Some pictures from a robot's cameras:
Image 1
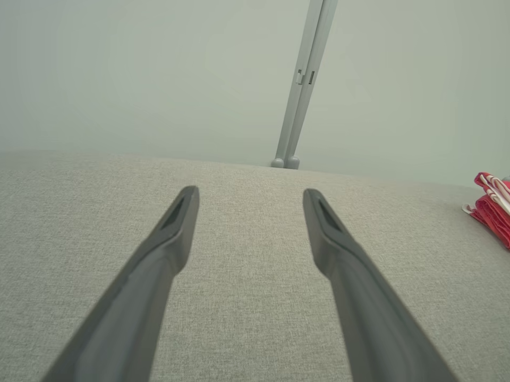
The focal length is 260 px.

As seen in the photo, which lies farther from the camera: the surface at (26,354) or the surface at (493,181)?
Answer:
Farther: the surface at (493,181)
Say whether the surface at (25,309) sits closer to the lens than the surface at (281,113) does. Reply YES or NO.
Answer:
YES
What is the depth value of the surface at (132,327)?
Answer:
Estimated at 5.7 centimetres.
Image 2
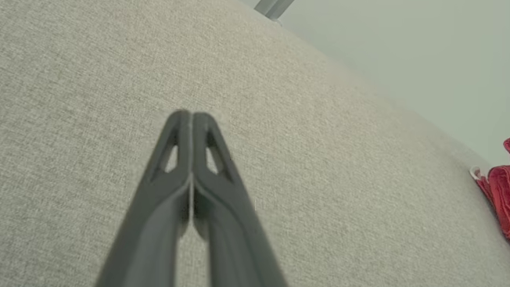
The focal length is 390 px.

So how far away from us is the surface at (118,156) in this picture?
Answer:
It's 19.7 centimetres away.
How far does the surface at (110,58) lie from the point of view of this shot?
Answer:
Close to 22.9 centimetres.
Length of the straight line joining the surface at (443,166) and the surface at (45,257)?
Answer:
Somewhere around 45.4 centimetres.
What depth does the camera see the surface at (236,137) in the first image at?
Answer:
72.8 centimetres, roughly.
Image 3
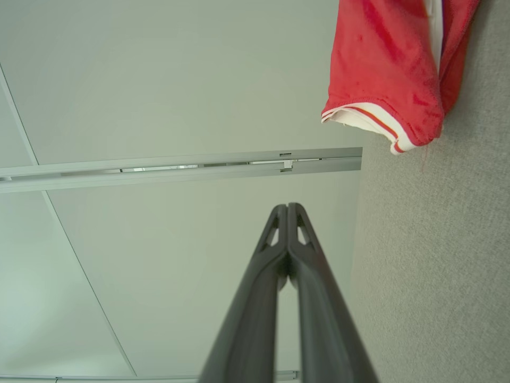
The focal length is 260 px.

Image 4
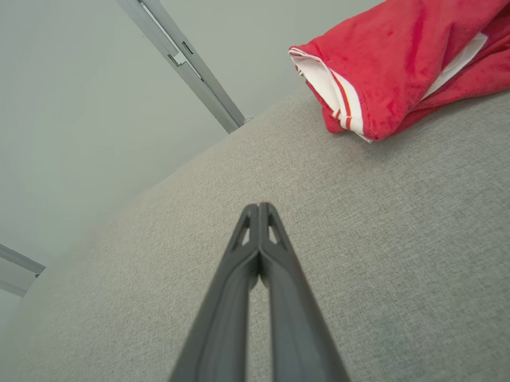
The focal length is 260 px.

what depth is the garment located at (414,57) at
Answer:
The camera is 20.1 centimetres from the garment located at (414,57).
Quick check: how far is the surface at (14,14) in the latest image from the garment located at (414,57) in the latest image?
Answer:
The distance is about 79.4 centimetres.
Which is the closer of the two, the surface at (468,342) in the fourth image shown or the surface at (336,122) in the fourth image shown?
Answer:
The surface at (468,342) in the fourth image shown is nearer.
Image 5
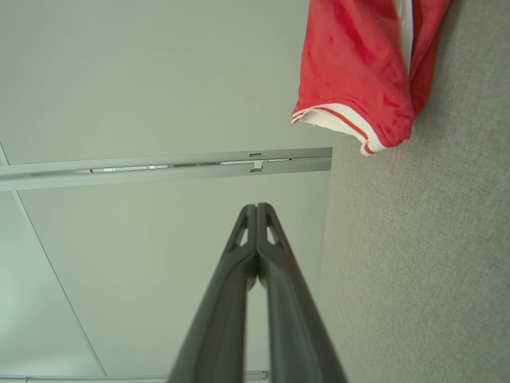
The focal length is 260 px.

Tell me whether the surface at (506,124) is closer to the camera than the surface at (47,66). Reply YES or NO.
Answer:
YES
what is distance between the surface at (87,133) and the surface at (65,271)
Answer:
Best guess: 38.1 centimetres.
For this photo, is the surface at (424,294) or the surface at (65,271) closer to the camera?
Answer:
That's the surface at (424,294).
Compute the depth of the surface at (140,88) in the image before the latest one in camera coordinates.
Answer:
I'd say 67.3 centimetres.
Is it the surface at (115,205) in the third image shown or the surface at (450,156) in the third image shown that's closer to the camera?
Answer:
I'd say the surface at (450,156) in the third image shown.
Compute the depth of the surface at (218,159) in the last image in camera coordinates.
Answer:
Estimated at 57.0 centimetres.
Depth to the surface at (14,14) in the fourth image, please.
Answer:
Depth: 53.5 centimetres.
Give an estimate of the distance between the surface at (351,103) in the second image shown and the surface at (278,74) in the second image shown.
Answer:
The distance is about 11.1 centimetres.
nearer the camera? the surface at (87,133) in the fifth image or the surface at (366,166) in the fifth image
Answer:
The surface at (366,166) in the fifth image sits closer.
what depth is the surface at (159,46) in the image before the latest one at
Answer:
It's about 62.3 centimetres away.
